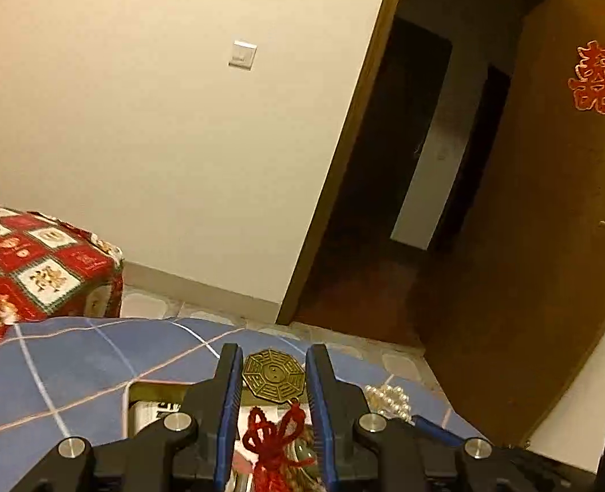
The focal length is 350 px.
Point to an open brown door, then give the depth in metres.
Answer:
[571, 212], 0.997 metres

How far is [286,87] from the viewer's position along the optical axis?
1.216 meters

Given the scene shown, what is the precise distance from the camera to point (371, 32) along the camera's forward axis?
116.0cm

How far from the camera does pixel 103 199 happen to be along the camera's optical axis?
1.276 meters

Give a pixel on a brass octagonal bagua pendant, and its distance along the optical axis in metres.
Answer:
(271, 375), 0.133 metres

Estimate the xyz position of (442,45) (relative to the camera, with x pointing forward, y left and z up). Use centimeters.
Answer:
(260.5, -128.3, 178.7)

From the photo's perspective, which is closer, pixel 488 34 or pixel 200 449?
pixel 200 449

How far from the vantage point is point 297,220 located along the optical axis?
1411 millimetres

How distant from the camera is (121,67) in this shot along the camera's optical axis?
110.1cm

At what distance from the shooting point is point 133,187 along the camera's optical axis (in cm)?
127.8

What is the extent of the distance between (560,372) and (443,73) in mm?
2687

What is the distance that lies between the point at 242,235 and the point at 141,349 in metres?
1.102

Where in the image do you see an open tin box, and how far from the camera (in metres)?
[145, 393], 0.249 metres

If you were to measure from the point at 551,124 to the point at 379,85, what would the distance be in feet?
5.968

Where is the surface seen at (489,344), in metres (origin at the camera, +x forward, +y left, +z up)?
(1.286, -0.788, -0.396)

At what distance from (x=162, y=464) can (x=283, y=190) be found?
4.350 feet

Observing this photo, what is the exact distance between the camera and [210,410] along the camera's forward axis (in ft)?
0.267

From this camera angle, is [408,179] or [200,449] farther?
[408,179]

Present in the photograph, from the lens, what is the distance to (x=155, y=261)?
140.4 cm

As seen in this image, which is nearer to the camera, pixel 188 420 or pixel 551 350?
pixel 188 420
